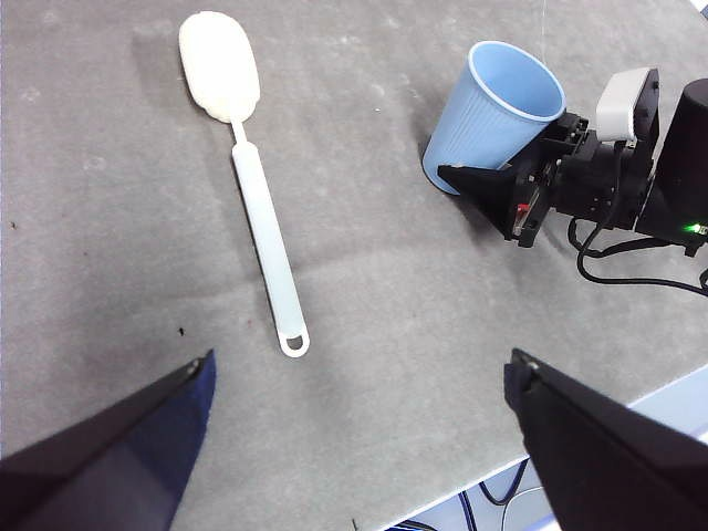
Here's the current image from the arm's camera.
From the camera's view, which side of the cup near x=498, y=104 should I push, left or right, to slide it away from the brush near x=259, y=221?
left
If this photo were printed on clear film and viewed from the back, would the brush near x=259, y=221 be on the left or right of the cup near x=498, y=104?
right
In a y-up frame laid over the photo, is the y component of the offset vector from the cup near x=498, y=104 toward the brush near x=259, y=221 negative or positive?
negative
